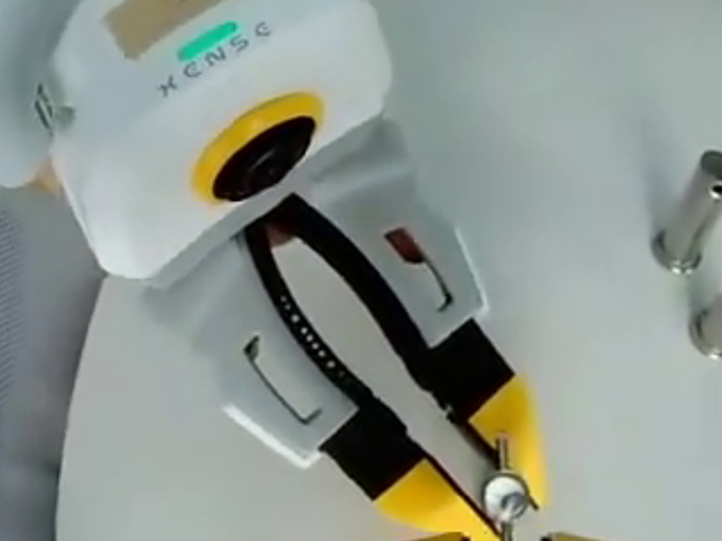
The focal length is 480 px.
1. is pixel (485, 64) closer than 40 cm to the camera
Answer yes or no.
Yes.
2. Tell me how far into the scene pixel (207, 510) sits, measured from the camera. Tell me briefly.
Depth: 18.9 cm.
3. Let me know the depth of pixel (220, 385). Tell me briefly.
12.1 cm from the camera.
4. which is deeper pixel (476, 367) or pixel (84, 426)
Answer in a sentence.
Pixel (84, 426) is the farther one.
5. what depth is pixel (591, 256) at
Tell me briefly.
About 21.0 cm.
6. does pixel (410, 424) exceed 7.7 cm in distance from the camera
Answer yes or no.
Yes.
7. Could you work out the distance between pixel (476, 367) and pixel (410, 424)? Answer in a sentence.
The distance is about 6.8 cm.
